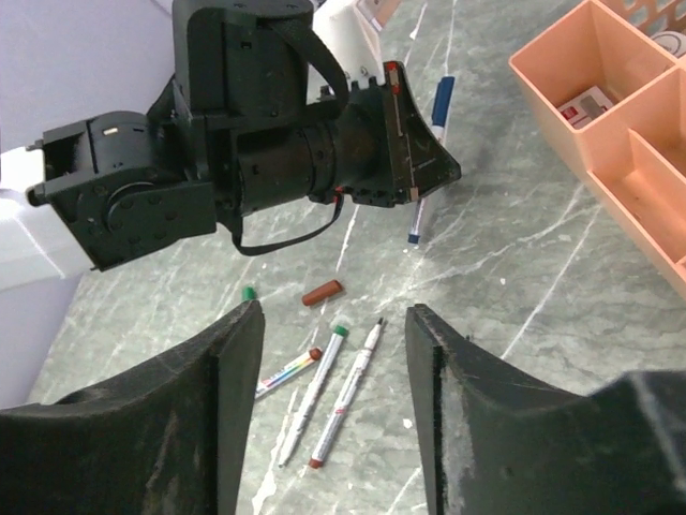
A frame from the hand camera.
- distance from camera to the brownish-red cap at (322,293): 44.3 cm
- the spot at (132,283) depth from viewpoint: 65.8 cm
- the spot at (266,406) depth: 44.2 cm
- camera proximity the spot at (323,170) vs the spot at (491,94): the spot at (323,170)
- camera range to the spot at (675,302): 28.5 cm
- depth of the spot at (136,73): 80.6 cm
